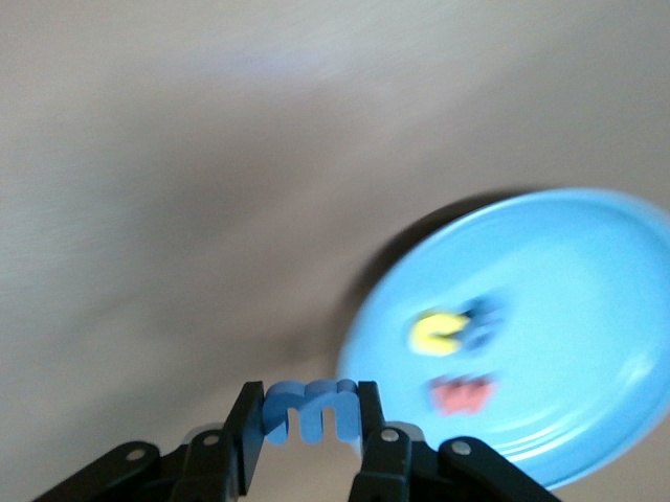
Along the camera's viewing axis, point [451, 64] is 7.0in out.
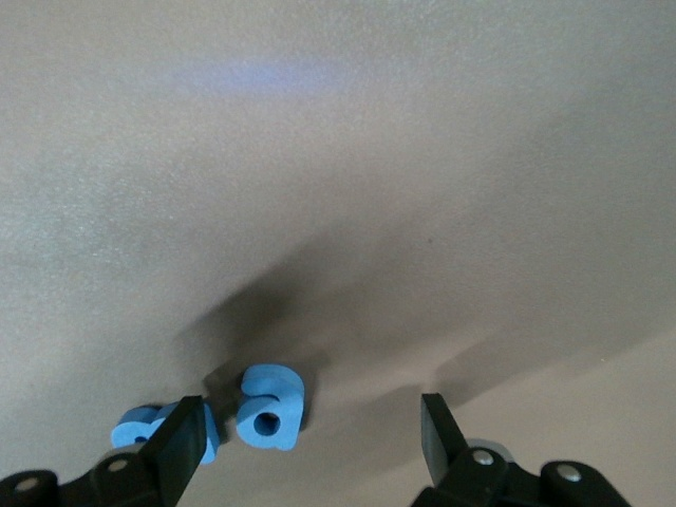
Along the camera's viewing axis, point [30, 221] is 5.1in out.
